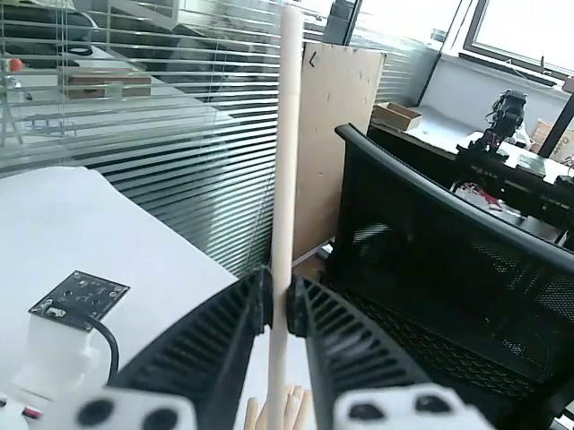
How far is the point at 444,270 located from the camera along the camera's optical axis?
61.8cm

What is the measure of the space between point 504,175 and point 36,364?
1210mm

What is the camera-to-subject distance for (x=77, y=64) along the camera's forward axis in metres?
0.71

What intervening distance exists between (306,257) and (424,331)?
0.76 m

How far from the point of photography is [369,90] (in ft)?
4.36

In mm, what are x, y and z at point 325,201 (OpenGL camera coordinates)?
(102, 50, -1400)

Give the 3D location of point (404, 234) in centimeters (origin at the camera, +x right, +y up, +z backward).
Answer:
(17.3, -3.0, -64.7)

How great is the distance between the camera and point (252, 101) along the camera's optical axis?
3.512ft

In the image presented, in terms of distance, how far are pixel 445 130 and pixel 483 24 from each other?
24.46 inches

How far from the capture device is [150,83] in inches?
32.50

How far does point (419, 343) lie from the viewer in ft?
2.33

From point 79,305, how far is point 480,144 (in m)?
1.15

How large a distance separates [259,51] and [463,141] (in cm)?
65.3

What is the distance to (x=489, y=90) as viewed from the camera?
1817 millimetres

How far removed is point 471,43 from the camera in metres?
1.92

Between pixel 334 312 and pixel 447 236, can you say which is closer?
pixel 334 312

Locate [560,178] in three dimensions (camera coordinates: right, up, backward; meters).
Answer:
(0.719, 0.100, -1.100)

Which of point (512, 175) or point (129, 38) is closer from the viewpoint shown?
point (129, 38)

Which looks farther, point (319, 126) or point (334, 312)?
point (319, 126)

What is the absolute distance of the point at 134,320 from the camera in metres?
0.44

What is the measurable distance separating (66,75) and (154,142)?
226mm

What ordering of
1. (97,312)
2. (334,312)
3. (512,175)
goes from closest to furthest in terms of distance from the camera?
(334,312) < (97,312) < (512,175)

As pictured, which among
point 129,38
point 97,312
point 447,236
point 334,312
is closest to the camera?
point 334,312
